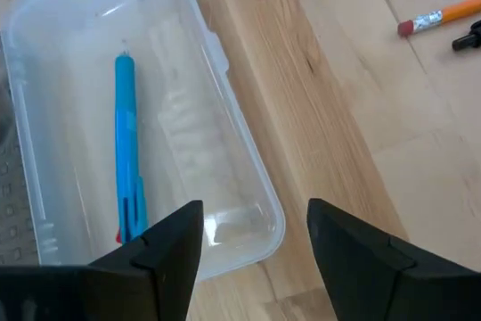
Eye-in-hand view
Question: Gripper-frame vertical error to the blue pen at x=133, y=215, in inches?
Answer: 1.3 down

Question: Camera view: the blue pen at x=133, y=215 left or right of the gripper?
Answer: left

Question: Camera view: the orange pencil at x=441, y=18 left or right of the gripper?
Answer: right

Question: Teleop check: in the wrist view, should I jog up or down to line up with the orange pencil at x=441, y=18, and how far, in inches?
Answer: 3.0 up

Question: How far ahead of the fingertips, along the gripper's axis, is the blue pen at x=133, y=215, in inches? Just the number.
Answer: 2.2

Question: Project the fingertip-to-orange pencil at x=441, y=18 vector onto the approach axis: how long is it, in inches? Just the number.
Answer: 3.1

